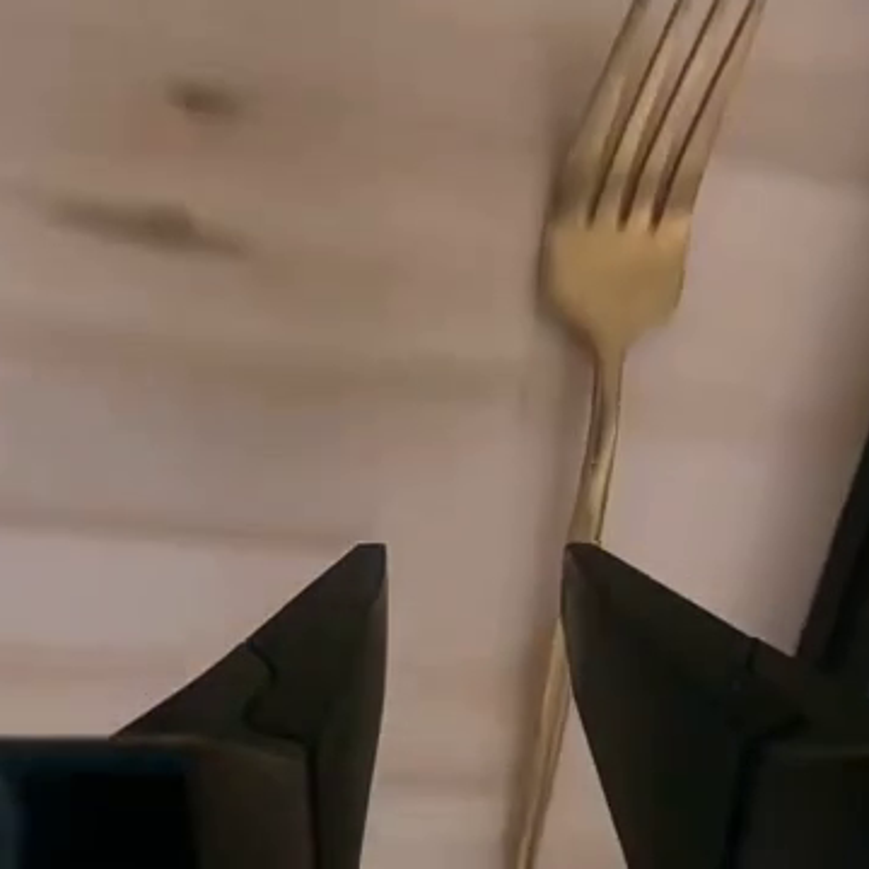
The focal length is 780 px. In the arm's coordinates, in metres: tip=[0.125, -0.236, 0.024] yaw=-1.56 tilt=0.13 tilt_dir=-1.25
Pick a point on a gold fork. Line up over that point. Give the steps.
Gold fork: at (607, 290)
Where the gripper would land: (441, 477)
Offset right in the picture ≈ 0.027 m
Offset up in the picture ≈ 0.035 m
Picture right, in the arm's axes = (cos(yaw), sin(yaw)) = (cos(-1.56), sin(-1.56)) = (0.011, -1.000)
Picture up, in the arm's axes = (-sin(yaw), cos(yaw)) = (1.000, 0.011)
Move = offset right × picture right + offset up × picture up = 0.027 × (0.011, -1.000) + 0.035 × (1.000, 0.011) = (0.035, -0.027) m
New position = tip + move = (0.125, -0.236) + (0.035, -0.027) = (0.160, -0.263) m
Distance to move = √(0.035² + (-0.027)²) = 0.044 m
Already lined up (within 0.02 m)? 0.044 ≥ 0.02, so no
